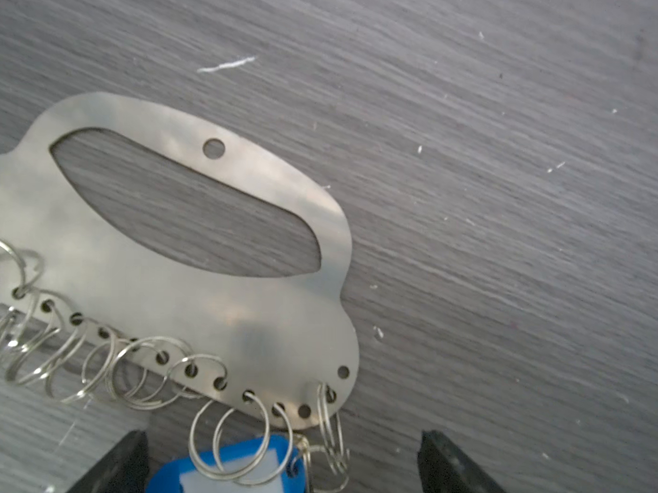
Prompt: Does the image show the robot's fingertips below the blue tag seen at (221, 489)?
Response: No.

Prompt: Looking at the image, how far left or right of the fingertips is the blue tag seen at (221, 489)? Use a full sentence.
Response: The left/right gap between the gripper fingers and the blue tag seen at (221, 489) measures 0.8in left.

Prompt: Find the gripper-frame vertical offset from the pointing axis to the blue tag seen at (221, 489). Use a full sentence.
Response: In the wrist camera image, the vertical offset of the blue tag seen at (221, 489) from the gripper's pointing line is 0.6in down.

